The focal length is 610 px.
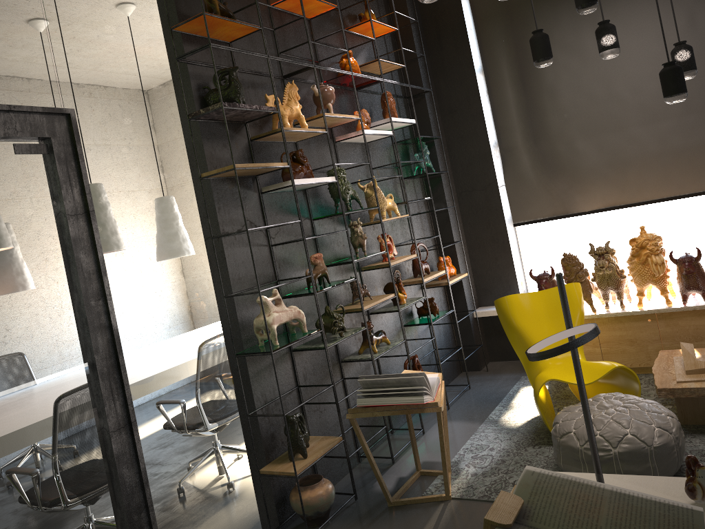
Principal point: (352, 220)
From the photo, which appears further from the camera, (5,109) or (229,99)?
(229,99)

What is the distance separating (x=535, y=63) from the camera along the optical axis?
2812 centimetres

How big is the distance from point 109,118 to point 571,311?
3366 millimetres

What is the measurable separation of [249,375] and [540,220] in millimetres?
3388

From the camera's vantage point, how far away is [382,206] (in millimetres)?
4684

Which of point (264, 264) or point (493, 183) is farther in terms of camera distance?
point (493, 183)

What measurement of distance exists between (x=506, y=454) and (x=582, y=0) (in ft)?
9.22

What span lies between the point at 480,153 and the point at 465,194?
44cm

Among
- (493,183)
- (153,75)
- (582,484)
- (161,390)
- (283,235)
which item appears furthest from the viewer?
(493,183)

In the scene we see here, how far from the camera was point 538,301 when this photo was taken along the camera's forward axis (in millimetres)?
4548

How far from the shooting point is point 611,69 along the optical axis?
530 centimetres

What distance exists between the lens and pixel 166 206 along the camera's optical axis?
10.7 ft

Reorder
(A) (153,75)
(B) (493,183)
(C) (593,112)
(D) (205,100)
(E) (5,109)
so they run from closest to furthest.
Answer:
(E) (5,109), (A) (153,75), (D) (205,100), (C) (593,112), (B) (493,183)

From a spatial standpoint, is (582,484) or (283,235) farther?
(283,235)

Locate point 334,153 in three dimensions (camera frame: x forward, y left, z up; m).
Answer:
(4.65, 0.14, 0.51)

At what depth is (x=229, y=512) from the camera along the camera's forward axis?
3260mm

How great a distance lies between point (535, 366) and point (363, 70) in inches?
109

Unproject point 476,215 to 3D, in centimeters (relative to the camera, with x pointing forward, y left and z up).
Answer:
(605, -123, 4)

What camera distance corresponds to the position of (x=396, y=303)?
15.6 ft

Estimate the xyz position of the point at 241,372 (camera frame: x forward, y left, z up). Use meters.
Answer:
(3.50, 0.64, -0.88)

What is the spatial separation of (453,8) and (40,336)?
15.8 ft

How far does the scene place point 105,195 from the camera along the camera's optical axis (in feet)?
9.65

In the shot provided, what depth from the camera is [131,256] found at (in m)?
3.01
